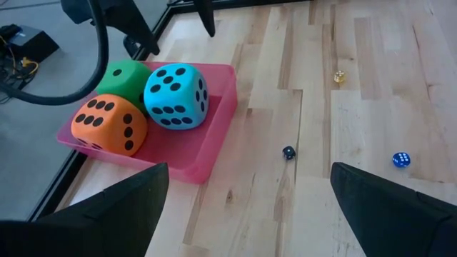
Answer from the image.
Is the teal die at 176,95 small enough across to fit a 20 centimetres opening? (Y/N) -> Y
